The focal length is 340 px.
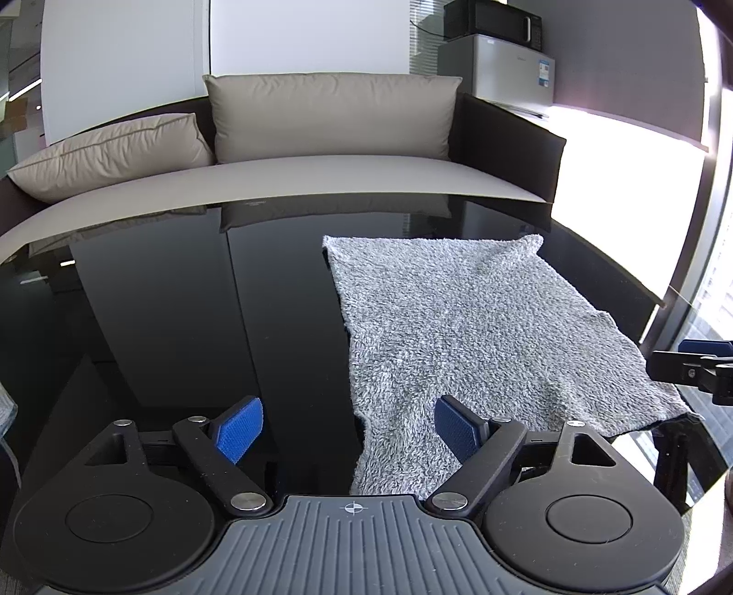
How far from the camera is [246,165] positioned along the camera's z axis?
98.9 cm

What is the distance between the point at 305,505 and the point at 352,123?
4.153 ft

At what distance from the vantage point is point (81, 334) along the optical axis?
0.838 feet

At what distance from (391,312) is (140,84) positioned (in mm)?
1694

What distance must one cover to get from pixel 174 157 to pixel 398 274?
43.62 inches

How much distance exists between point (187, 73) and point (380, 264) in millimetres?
1515

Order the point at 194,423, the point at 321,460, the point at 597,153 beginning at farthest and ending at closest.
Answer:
the point at 597,153, the point at 321,460, the point at 194,423

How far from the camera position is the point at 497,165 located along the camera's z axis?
1.038m

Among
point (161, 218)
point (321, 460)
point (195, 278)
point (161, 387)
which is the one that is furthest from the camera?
point (161, 218)

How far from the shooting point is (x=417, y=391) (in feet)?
0.662

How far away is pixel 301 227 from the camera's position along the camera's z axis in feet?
1.417

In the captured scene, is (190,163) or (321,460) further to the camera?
(190,163)

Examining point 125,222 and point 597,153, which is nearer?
point 125,222

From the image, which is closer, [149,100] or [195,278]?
[195,278]

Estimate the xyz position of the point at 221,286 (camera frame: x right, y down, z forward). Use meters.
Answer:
(-0.127, -0.034, 0.316)

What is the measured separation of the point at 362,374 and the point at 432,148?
123.1cm

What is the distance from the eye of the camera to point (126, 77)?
1.030m

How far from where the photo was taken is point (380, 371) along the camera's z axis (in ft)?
0.711

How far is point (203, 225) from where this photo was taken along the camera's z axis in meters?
0.459

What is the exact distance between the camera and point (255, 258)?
14.20 inches

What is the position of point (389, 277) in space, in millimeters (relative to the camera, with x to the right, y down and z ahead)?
(36, -41, 319)

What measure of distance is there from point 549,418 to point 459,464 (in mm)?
69

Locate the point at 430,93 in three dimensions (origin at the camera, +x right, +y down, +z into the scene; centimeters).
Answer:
(29.7, -85.9, 105.4)
